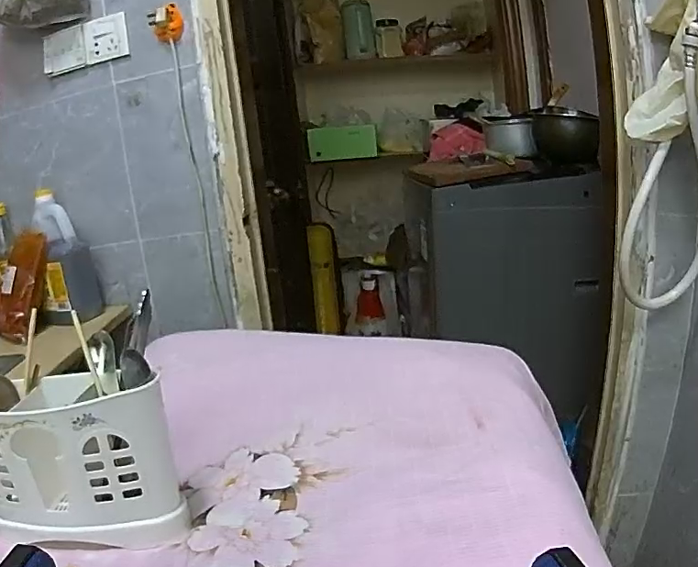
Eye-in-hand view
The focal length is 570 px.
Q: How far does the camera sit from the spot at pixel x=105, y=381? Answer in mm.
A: Approximately 411 millimetres
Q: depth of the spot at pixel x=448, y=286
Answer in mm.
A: Approximately 1349 millimetres
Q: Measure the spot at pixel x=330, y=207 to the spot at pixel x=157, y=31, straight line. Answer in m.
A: Approximately 1.384 metres
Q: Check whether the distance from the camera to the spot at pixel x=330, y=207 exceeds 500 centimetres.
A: No
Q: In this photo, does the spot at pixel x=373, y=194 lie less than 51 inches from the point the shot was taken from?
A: No
